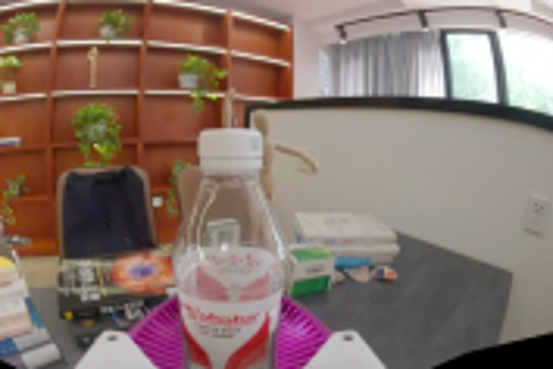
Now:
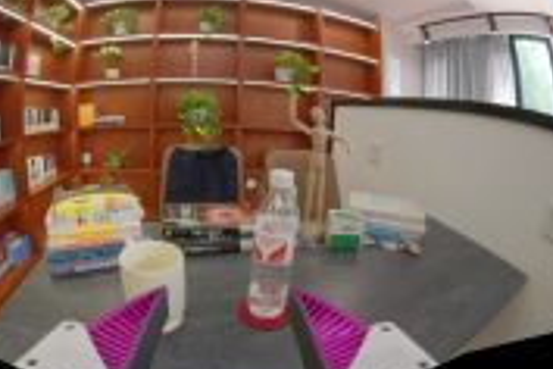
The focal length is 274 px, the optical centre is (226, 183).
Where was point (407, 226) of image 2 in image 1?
[377, 249]
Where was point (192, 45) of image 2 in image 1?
[91, 52]
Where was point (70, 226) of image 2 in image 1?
out of view
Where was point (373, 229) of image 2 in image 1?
[337, 260]
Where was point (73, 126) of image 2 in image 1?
out of view
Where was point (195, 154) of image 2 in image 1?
[93, 179]
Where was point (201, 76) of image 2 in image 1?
[100, 87]
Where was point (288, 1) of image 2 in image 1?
[198, 3]
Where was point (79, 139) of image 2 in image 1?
out of view
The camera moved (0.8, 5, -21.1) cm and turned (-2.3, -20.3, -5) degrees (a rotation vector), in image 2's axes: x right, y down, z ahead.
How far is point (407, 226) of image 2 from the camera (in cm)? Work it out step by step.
Same point in image 1: (377, 249)
Lens distortion: too large to triangulate
Estimated depth ≈ 60.2 cm
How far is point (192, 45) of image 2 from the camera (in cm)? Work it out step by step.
Same point in image 1: (91, 52)
Lens distortion: too large to triangulate
Estimated depth ≈ 232.3 cm
